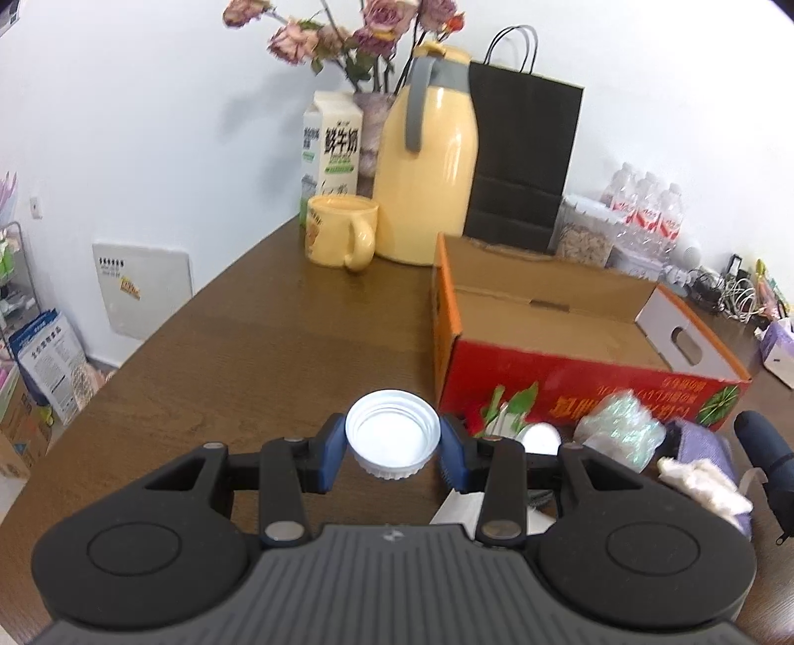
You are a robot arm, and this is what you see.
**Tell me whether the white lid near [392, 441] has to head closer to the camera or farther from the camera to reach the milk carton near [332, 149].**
farther

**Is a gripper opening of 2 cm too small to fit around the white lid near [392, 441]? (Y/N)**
Y

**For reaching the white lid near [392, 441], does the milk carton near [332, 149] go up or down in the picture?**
down

